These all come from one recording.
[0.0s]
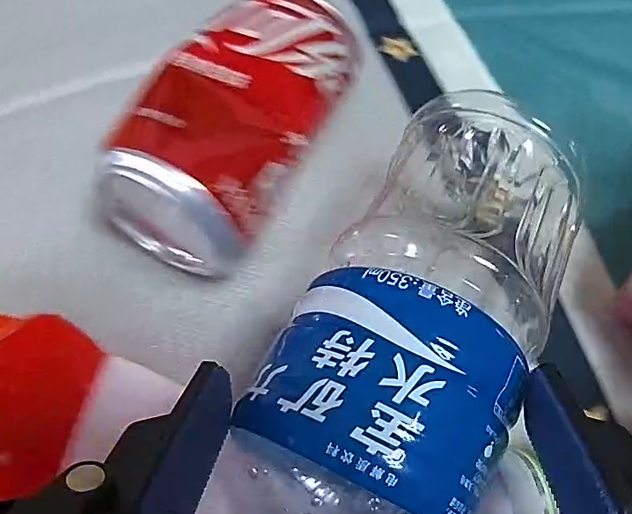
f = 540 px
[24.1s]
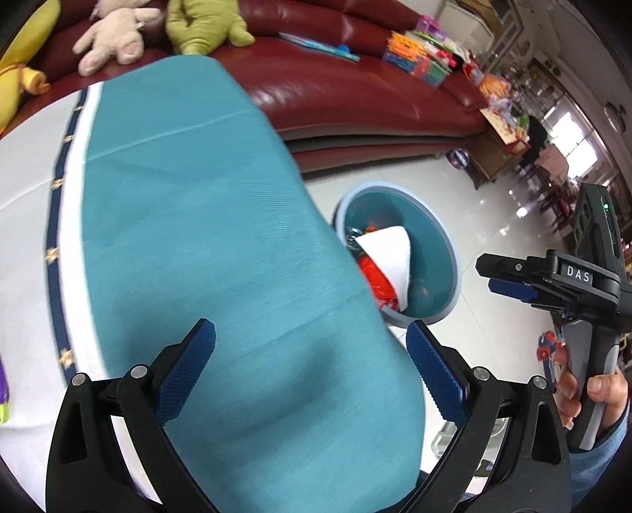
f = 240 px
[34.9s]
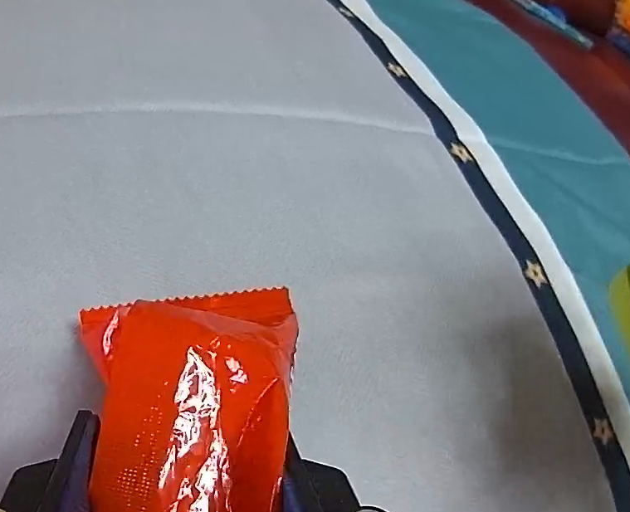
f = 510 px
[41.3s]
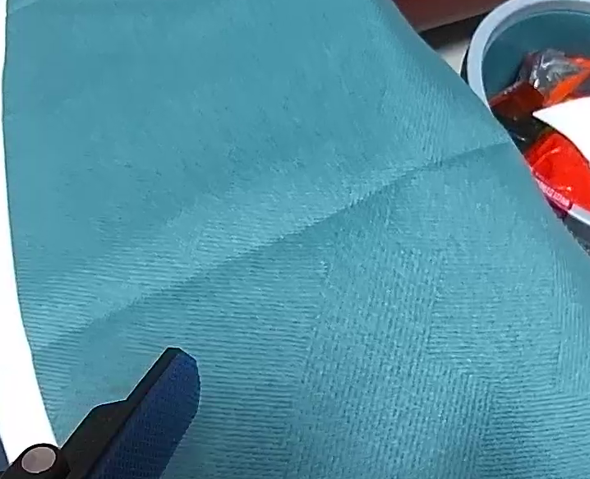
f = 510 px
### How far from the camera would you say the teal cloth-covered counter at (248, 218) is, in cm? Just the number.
19.4

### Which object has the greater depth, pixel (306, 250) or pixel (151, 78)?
pixel (151, 78)

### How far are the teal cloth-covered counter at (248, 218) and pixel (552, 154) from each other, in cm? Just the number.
22.8

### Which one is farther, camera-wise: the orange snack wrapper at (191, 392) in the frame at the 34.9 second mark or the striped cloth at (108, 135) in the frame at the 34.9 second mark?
striped cloth

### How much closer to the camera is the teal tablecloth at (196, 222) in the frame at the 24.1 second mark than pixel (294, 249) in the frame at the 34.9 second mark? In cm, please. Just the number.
3.4

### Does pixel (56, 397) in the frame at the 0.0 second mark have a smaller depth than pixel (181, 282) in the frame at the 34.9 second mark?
yes

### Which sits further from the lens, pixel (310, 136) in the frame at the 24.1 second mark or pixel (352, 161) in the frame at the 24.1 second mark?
pixel (352, 161) in the frame at the 24.1 second mark

